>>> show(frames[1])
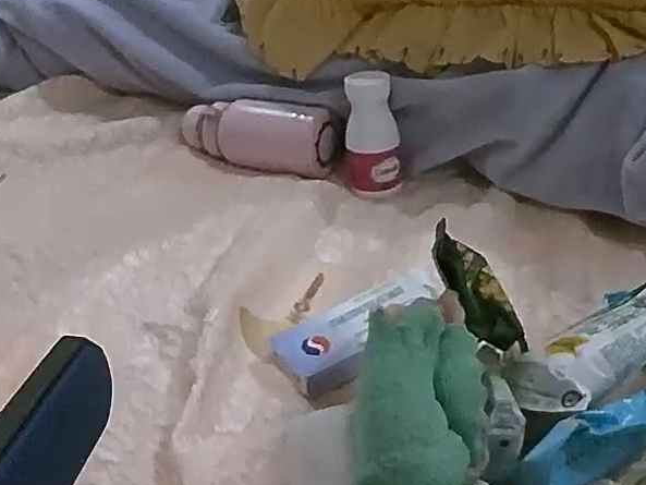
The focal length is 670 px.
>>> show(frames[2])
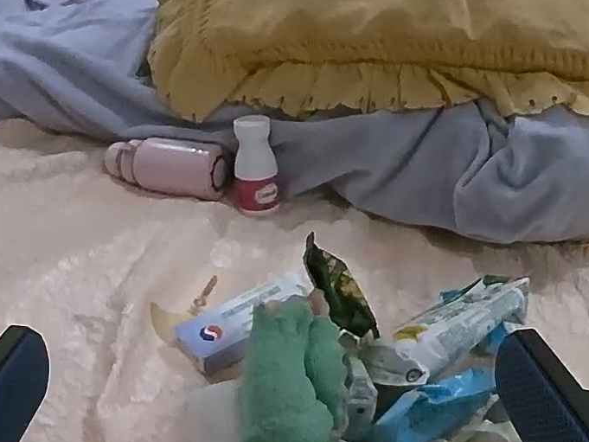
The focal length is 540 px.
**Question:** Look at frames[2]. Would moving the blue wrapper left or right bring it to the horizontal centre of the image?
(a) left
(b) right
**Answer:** (a)

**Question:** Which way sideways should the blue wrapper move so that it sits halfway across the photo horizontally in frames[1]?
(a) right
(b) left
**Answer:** (b)

